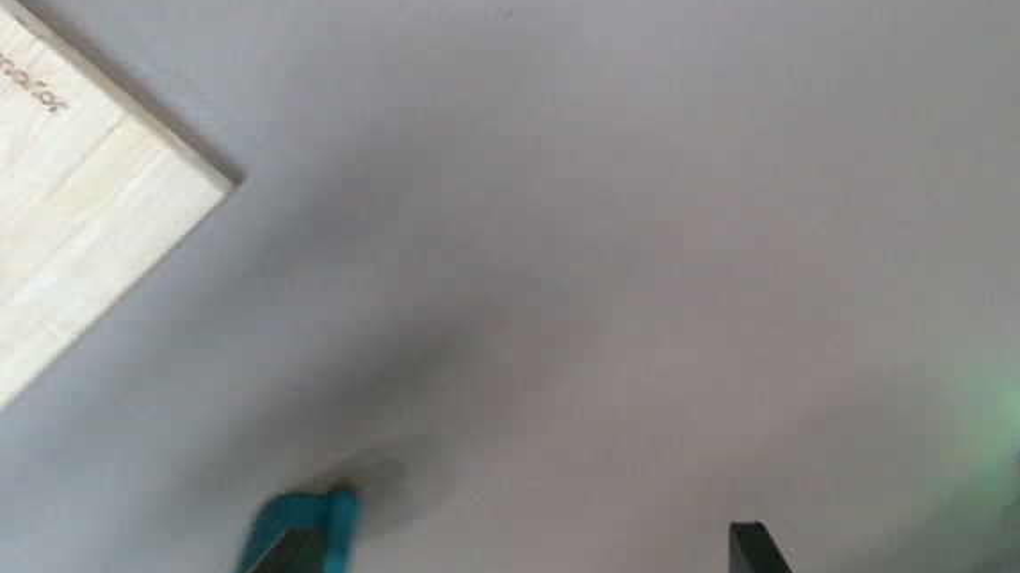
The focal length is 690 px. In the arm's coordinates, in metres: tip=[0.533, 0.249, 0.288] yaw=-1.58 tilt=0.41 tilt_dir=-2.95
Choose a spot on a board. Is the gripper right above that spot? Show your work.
Board: at (80, 251)
Going straight down, the gripper lands at: (509, 146)
Gap right in the picture ≈ -0.248 m
Gap up in the picture ≈ -0.045 m
Picture right, in the arm's axes = (cos(yaw), sin(yaw)) = (cos(-1.58), sin(-1.58)) = (-0.009, -1.000)
Picture up, in the arm's axes = (-sin(yaw), cos(yaw)) = (1.000, -0.009)
Move = gap right × picture right + gap up × picture up = -0.248 × (-0.009, -1.000) + (-0.045) × (1.000, -0.009) = (-0.043, 0.248) m
Goal = tip + move = (0.533, 0.249) + (-0.043, 0.248) = (0.490, 0.497) m
Distance to move = √((-0.043)² + 0.248²) = 0.252 m
Lined up (within 0.02 m)? 0.252 ≥ 0.02, so no
